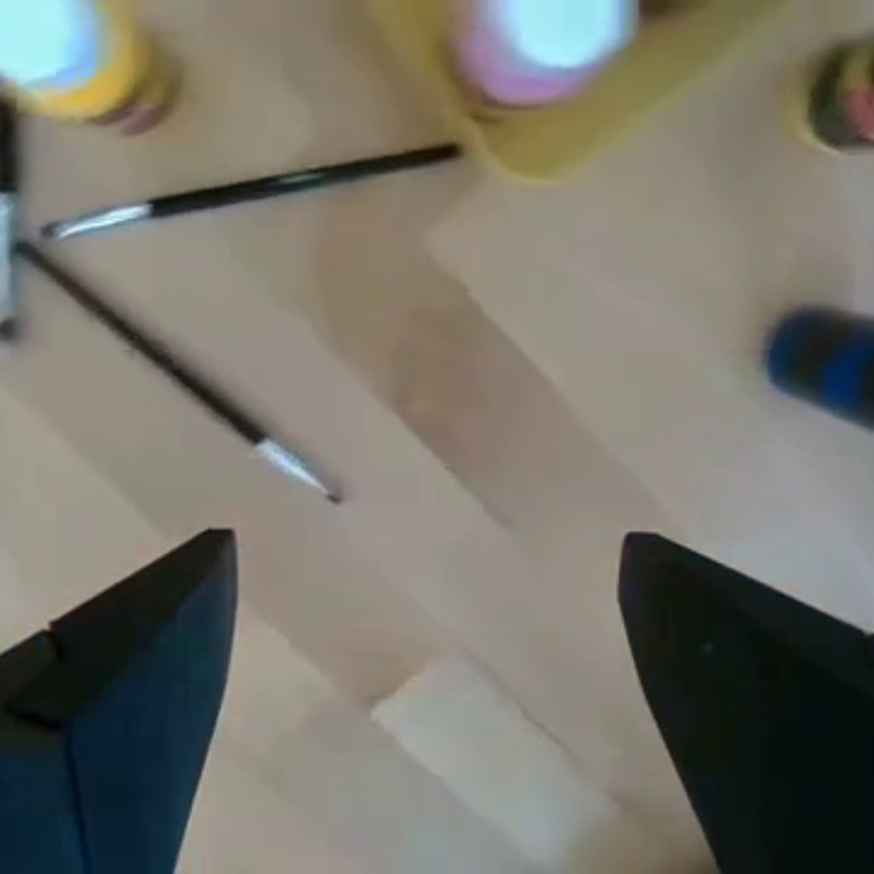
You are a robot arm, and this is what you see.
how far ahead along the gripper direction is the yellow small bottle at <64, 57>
8cm.
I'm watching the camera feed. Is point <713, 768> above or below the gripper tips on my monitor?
Below.
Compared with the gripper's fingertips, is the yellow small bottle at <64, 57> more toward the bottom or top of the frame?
Top.
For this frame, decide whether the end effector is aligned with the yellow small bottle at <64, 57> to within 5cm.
No.
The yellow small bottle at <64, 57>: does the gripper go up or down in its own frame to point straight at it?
Up.
